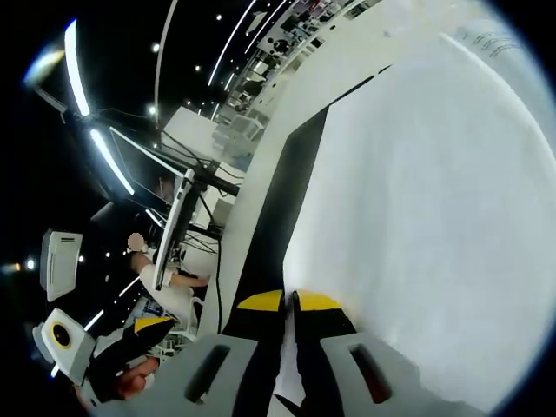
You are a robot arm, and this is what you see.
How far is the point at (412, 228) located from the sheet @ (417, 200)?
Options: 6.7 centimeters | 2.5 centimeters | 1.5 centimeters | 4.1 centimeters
1.5 centimeters

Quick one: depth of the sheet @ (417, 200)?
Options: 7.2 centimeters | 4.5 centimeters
7.2 centimeters

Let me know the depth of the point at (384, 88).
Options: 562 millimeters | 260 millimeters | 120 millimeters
120 millimeters

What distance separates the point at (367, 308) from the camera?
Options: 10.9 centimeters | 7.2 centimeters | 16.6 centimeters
7.2 centimeters

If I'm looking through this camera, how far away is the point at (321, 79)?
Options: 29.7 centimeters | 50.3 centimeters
29.7 centimeters

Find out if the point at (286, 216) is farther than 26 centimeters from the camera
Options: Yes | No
No

